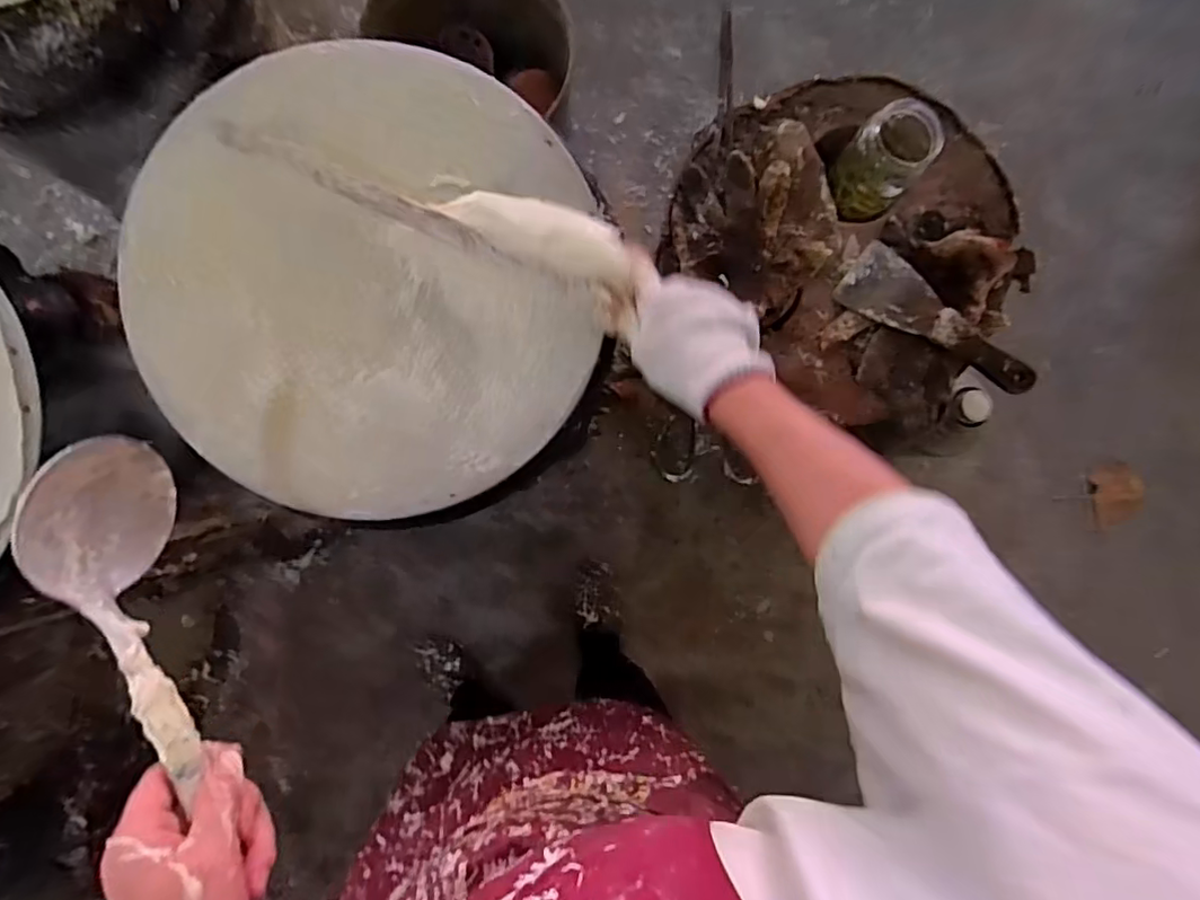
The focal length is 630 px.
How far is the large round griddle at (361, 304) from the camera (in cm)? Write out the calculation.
Opposite edges: (120, 298), (592, 298)
Actual size ≈ 38.8 cm
Apparent size = 592 - 120 = 472 px
Distance = focal length · actual size / apparent size = 630 · 38.8 / 472 = 51.8 cm
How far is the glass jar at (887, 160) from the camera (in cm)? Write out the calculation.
Opposite edges: (932, 108), (836, 212)
Actual size ≈ 14.9 cm
Apparent size = √((932 - 836)² + (212 - 108)²) = 142 px
Distance = focal length · actual size / apparent size = 630 · 14.9 / 142 = 66.1 cm
